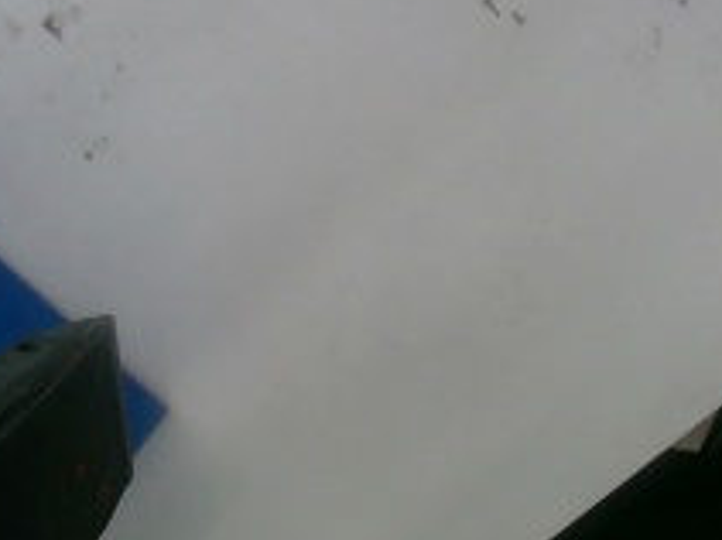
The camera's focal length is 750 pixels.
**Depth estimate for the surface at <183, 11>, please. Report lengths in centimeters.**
Around 26 centimeters.

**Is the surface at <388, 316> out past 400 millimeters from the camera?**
No.

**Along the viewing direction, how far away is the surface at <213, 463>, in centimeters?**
Depth: 30 centimeters.

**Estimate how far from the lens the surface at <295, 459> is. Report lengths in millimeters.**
The depth is 301 millimeters.

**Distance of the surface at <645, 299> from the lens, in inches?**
Close to 11 inches.

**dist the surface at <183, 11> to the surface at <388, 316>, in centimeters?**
About 13 centimeters apart.

